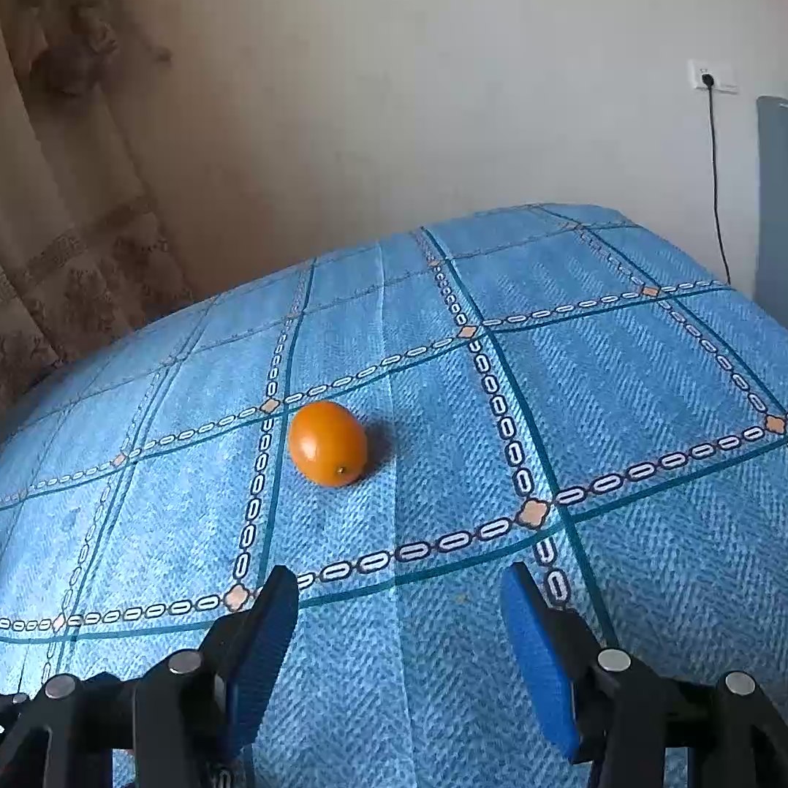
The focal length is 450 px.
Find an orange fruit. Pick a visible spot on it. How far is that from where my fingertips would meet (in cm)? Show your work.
Where the fingertips would meet: pixel (403, 582), depth ~ 12.9 cm
Orange fruit: pixel (328, 442), depth ~ 19.1 cm
Ahead = object depth - fingertip depth = 19.1 - 12.9 = 6.2 cm
Right of the fingertips ~ -3.1 cm
Down from the fingertips ~ -4.3 cm
Straight-line distance = sqrt(ahead**2 + right**2 + down**2) = sqrt(6.2**2 + (-3.1)**2 + (-4.3)**2) = 8.2 cm
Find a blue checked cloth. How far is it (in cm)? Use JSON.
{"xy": [568, 403], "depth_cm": 19.7}
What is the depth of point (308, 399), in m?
0.26
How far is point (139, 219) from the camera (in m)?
0.87
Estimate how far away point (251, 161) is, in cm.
86.4
